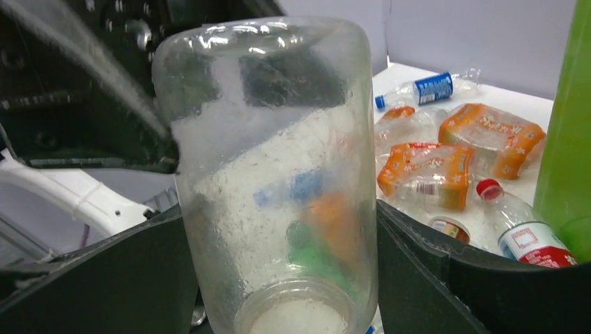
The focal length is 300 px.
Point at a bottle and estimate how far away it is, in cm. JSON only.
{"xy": [530, 243], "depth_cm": 35.4}
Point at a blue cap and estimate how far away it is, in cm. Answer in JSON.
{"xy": [380, 101], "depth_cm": 75.2}
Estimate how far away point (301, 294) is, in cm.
9.5
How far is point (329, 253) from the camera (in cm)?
9.7
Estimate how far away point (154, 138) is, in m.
0.08
